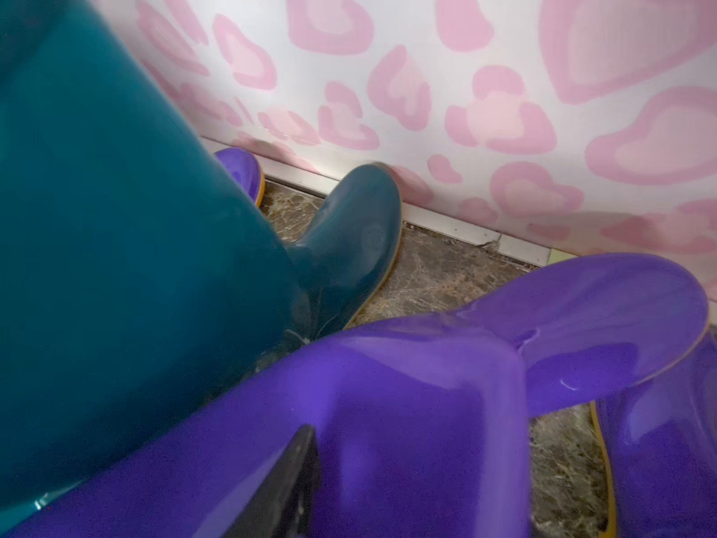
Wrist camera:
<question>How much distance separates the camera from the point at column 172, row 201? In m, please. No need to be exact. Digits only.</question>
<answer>0.11</answer>
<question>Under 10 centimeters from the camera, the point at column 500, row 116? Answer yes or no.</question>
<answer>no</answer>
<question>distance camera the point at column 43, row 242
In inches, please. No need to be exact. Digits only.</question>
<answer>3</answer>
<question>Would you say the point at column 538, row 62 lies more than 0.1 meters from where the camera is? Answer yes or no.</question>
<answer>yes</answer>
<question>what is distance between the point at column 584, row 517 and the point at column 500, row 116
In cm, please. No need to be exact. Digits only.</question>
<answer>29</answer>
